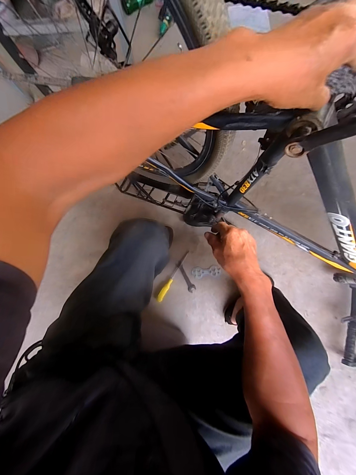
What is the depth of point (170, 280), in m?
0.84
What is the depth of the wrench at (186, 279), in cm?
86.1
